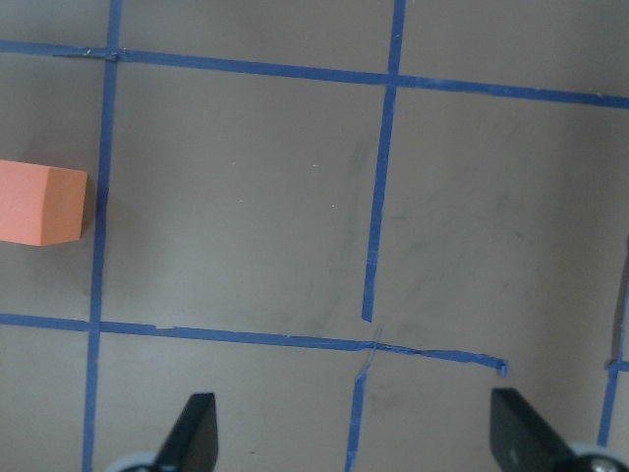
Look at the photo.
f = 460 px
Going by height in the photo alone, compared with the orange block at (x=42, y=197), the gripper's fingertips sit lower.
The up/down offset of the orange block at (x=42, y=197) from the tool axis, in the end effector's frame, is 6.9cm up.
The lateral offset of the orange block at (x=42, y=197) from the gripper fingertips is 22.0cm to the left.
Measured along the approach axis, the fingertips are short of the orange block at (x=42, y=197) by 18.8cm.
